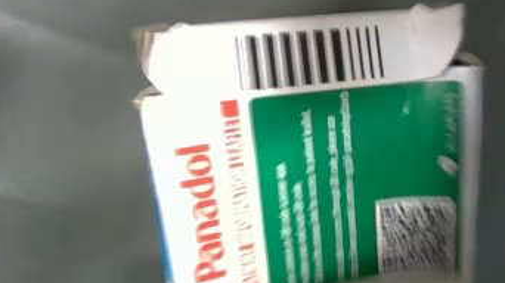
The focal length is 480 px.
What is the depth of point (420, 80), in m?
0.068
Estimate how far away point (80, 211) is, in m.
0.093
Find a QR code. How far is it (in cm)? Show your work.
Position in the image: (414, 218)
Edge pixels: (378, 234), (455, 234)
Apparent span = 455 - 378 = 77 px
Physical span: about 1.2 cm
Distance = focal length * physical span / apparent span = 480 * 1.2 / 77 = 7.5 cm
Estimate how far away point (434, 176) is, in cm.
7.2
